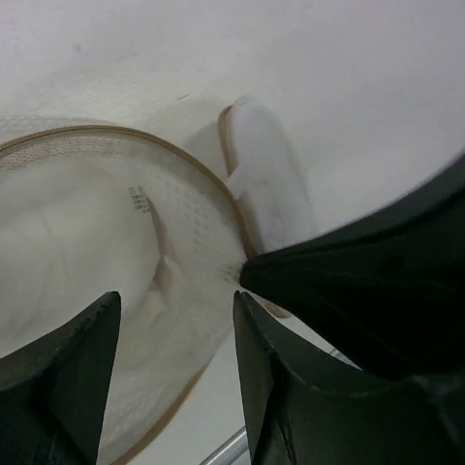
Query: how much do we shift the wrist sideways to center the fingers on the black mass @ (390,281)
Give it in inches.
Result: 2.6 inches to the right
